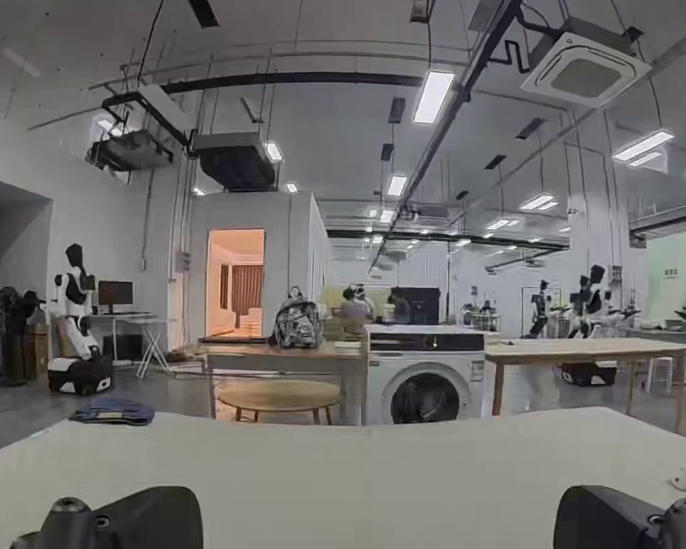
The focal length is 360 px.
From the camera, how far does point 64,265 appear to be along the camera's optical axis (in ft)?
13.939

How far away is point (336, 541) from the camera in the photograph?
0.504 meters

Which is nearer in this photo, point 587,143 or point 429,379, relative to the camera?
point 429,379

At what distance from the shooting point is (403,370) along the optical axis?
1.664 metres

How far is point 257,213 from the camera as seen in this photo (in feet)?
22.364

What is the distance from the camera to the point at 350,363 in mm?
1779

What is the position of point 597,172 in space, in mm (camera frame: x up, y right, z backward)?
(2214, 5003, -5932)

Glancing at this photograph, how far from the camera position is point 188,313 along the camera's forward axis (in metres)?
6.514

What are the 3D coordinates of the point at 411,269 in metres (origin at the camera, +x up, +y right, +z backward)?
(0.130, 1.654, -8.745)

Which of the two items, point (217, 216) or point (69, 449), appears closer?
point (69, 449)

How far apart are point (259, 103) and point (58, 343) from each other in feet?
19.823

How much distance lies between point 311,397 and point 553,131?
8.423 metres

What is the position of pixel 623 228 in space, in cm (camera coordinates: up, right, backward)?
(108.7, 546.5, -572.9)

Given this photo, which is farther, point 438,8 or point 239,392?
point 438,8

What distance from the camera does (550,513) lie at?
0.520m

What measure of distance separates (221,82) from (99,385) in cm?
373.9

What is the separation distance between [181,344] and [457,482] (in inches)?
254.26

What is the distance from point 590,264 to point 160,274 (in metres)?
7.803

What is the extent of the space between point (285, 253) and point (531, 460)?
622.5cm

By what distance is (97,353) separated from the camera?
3.285 m

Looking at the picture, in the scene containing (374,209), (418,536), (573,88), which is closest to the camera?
(418,536)

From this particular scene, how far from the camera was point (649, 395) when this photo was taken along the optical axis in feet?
9.914

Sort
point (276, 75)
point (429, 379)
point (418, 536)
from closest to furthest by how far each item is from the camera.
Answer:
point (418, 536) → point (429, 379) → point (276, 75)
